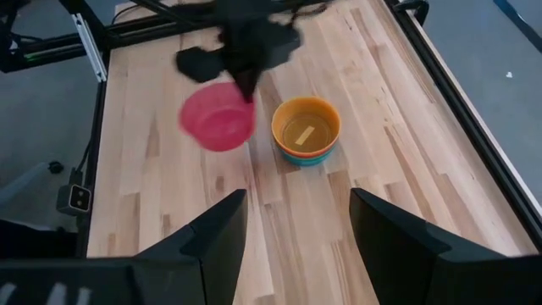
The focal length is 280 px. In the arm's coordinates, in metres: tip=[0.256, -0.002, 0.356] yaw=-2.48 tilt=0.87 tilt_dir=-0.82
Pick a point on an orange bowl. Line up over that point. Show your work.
Orange bowl: pixel (305, 127)
Going straight down, the gripper lands at: (309, 279)
Error right in the image ≈ 0.007 m
Error up in the image ≈ 0.273 m
Image right, in the arm's axes = (cos(yaw), sin(yaw)) = (cos(-2.48), sin(-2.48)) = (-0.789, -0.614)
Image up, in the arm's axes = (-sin(yaw), cos(yaw)) = (0.614, -0.789)
Move = error right × image right + error up × image up = 0.007 × (-0.789, -0.614) + 0.273 × (0.614, -0.789) = (0.162, -0.220) m
Goal = tip + move = (0.256, -0.002) + (0.162, -0.220) = (0.418, -0.222) m
Distance to move = √(0.162² + (-0.220)²) = 0.273 m
Already lined up (within 0.02 m)? 0.273 ≥ 0.02, so no
